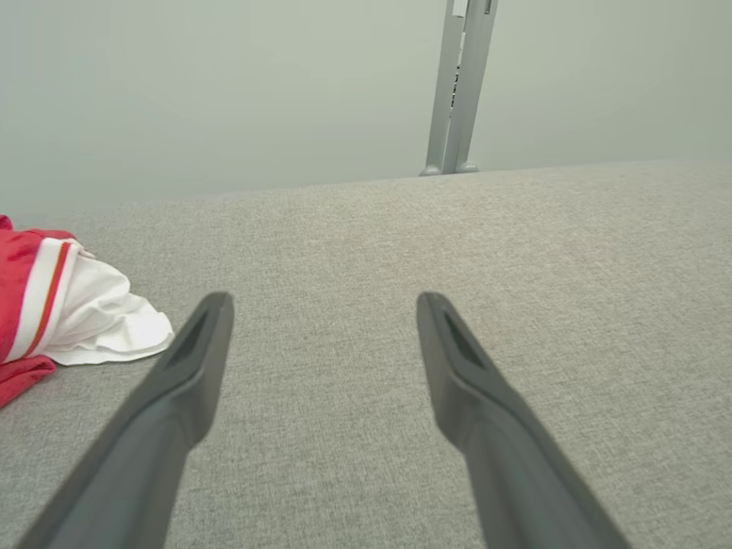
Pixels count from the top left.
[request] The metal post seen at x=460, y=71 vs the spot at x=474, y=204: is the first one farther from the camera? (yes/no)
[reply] Yes.
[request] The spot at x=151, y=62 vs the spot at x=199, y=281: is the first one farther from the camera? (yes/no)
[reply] Yes.
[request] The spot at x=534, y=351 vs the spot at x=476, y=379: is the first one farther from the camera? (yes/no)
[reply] Yes.
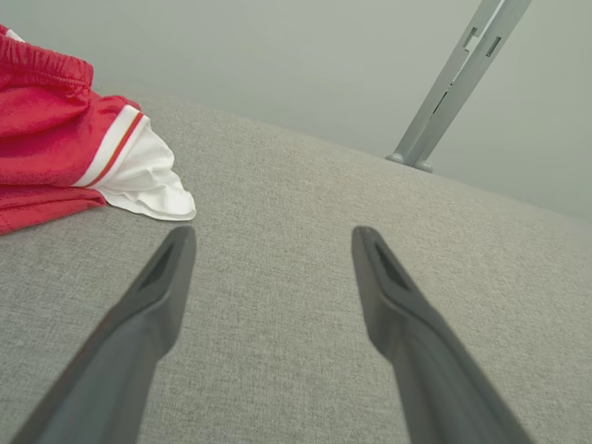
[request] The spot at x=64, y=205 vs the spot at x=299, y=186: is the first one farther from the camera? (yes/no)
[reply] No.
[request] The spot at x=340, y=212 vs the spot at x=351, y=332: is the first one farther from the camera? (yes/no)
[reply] Yes.
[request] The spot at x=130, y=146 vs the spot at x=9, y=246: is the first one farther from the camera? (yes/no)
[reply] Yes.
